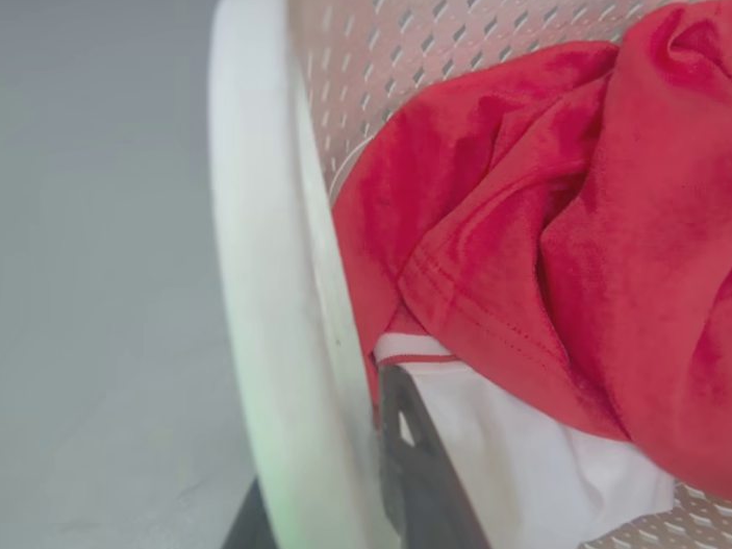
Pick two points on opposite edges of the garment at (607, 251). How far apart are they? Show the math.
True size ≈ 16.1 cm
Edges: (556, 47), (661, 467)
Size in pixels = √((661 - 556)² + (467 - 47)²) = 433 px
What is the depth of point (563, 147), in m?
0.17
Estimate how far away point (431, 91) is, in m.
0.19
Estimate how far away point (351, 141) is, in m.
0.19
